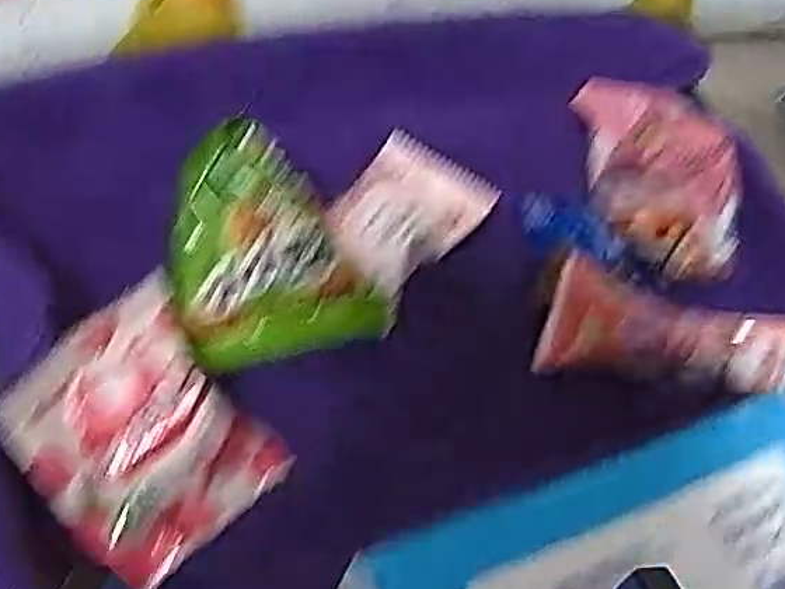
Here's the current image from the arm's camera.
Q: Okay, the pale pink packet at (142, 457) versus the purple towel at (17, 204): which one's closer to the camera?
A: the pale pink packet
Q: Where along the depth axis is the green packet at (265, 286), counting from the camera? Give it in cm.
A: 26.6 centimeters
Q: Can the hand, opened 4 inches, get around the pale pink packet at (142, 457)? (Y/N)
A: Y
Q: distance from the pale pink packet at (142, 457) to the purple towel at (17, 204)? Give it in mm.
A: 116 millimeters
